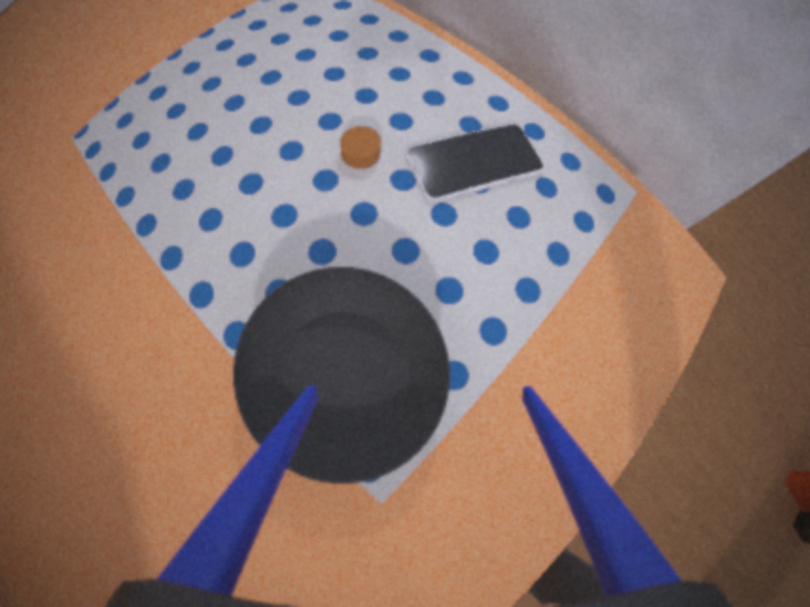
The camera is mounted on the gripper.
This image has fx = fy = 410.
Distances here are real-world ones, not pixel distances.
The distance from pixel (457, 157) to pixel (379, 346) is 21 cm.
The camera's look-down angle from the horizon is 75°.
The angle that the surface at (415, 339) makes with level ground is 51°.
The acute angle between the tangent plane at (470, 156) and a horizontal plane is 0°.
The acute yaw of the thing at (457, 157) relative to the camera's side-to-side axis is 22°.
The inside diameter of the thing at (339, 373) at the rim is 16 cm.
